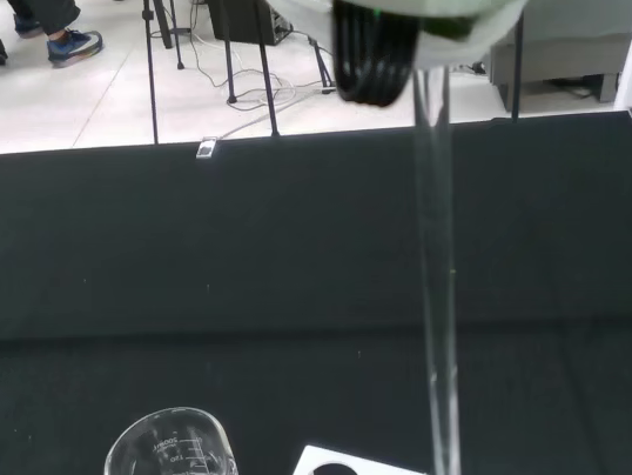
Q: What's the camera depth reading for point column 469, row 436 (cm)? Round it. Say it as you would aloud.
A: fifty centimetres
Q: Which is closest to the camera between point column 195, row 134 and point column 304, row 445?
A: point column 304, row 445
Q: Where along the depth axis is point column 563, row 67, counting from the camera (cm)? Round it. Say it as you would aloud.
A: two hundred twenty-one centimetres
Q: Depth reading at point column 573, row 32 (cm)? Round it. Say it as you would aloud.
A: two hundred thirteen centimetres
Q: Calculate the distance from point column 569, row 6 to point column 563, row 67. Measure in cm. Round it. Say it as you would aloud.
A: nineteen centimetres
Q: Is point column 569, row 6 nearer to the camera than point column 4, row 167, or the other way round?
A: point column 4, row 167
